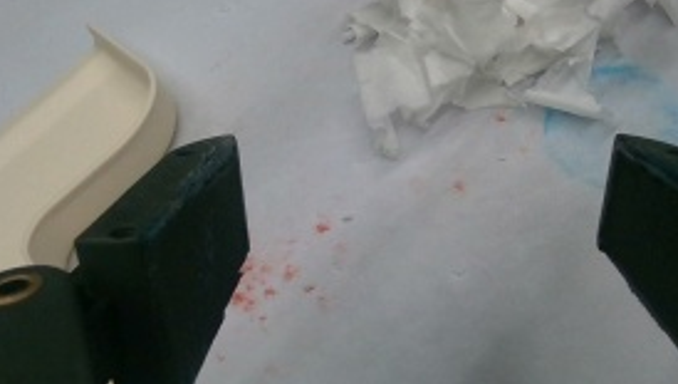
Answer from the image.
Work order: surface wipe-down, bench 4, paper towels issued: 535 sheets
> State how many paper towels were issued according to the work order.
535 sheets
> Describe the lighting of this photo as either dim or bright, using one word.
Dim
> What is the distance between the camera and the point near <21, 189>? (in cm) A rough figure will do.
23
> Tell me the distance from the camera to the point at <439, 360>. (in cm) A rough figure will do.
14
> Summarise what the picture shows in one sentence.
Two dark gripper jaws are held over a white surface with scattered red specks, a blue stain, crumpled white paper and a cream-coloured curved object at the left.
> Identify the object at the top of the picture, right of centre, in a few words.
Crumpled white paper or tissue
